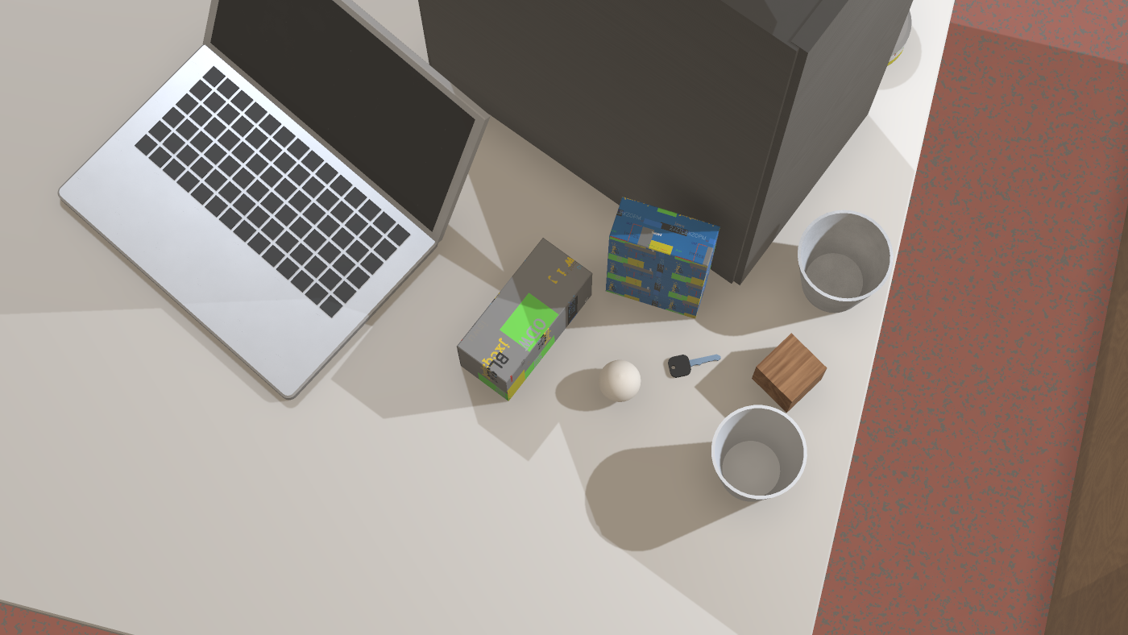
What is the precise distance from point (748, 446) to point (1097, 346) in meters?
0.840

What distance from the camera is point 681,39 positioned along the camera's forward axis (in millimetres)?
1494

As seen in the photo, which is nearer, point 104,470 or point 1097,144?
point 104,470

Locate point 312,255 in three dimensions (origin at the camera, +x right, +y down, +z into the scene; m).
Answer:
(-0.241, -0.059, 1.924)

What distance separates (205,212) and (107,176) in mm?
103

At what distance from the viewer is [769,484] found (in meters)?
1.872

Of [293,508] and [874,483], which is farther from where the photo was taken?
[874,483]

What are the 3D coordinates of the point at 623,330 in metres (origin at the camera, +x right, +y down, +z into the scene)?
(0.057, 0.013, 1.916)

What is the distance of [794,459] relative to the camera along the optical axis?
5.989ft

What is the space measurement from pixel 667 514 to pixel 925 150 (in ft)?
3.049

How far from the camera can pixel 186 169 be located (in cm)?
194.7

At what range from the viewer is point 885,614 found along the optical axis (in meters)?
2.458

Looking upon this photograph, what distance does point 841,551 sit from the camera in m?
2.479

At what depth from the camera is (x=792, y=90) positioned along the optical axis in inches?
57.09

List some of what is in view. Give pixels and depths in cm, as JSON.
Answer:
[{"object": "laptop", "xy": [284, 179], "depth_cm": 194.3}, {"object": "cup", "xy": [758, 453], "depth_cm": 188.0}]

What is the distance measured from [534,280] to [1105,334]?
986 mm

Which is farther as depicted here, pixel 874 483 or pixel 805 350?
pixel 874 483

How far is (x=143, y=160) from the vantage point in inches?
76.75
